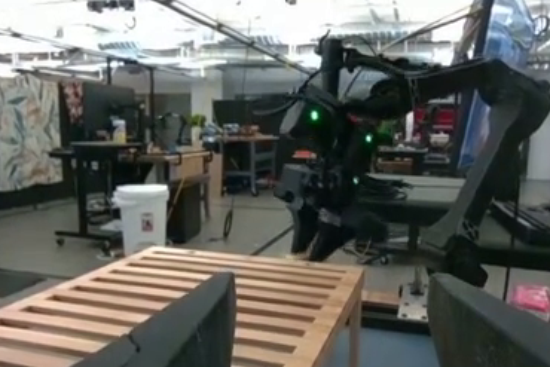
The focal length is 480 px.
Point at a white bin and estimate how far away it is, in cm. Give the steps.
Position in the image: (141, 199)
Edges: (121, 219), (165, 219)
Size in pixels = 165 - 121 = 44 px
True size ~ 35.9 cm
Distance from the camera = focal length * true size / size in pixels = 480 * 35.9 / 44 = 391.6 cm
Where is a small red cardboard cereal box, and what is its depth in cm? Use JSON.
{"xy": [528, 293], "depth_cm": 56.9}
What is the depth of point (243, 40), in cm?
531.2
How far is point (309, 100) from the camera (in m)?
0.605
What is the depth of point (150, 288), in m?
0.428
